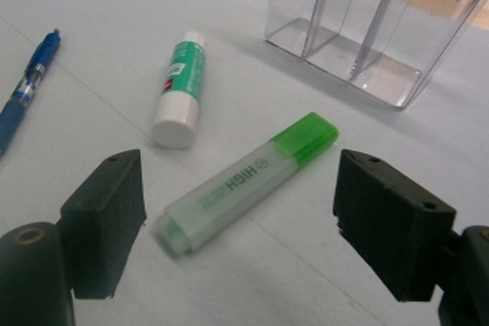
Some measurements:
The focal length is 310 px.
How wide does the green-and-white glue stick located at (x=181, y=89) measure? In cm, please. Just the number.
2.3
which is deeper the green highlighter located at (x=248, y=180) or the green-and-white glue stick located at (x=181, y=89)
green-and-white glue stick
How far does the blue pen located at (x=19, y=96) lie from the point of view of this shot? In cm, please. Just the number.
21.1
